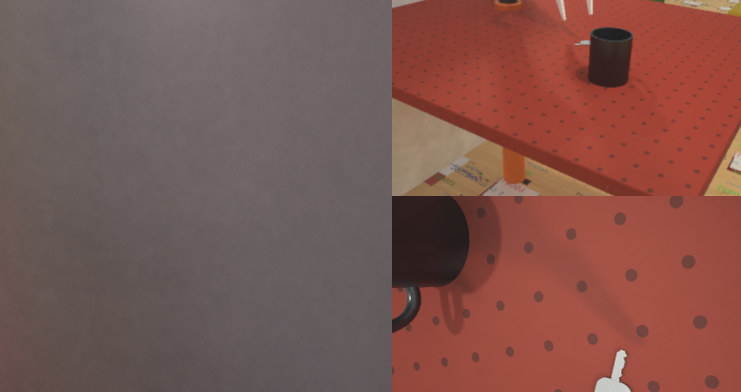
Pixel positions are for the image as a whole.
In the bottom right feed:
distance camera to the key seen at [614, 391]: 20.9cm.
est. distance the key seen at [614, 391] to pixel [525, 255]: 12.5cm.
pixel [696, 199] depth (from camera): 17.6cm.
